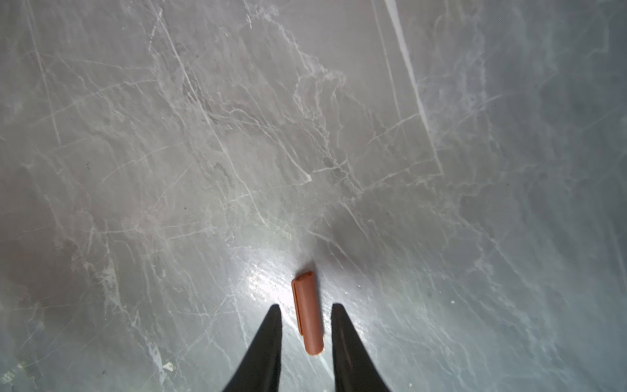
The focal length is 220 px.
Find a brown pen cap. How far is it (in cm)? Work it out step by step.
Location: (304, 288)
Edges: (302, 274), (313, 354)
Apparent size = √((313 - 302)² + (354 - 274)²) = 81 px
Physical size ≈ 4.5 cm
Depth = focal length × physical size / apparent size = 220 × 4.5 / 81 = 12.2 cm
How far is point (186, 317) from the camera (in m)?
0.143
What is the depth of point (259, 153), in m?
0.127
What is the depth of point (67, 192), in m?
0.148
